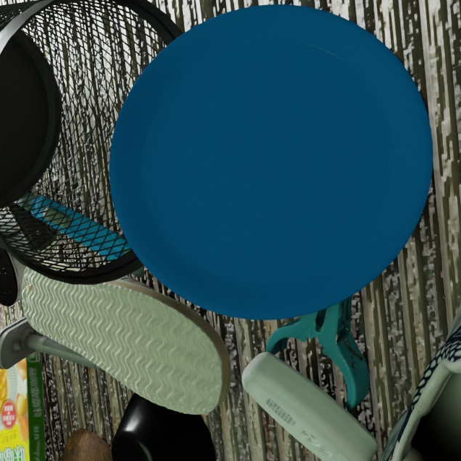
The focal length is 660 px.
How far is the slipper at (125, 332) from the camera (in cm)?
64.8
